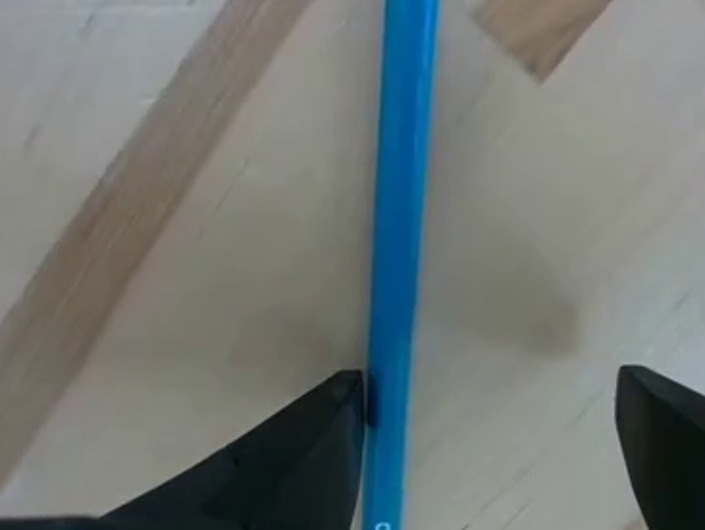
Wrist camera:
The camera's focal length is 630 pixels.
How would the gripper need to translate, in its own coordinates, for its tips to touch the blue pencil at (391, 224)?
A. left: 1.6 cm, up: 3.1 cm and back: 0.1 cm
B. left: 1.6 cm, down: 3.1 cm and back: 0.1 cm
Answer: A.
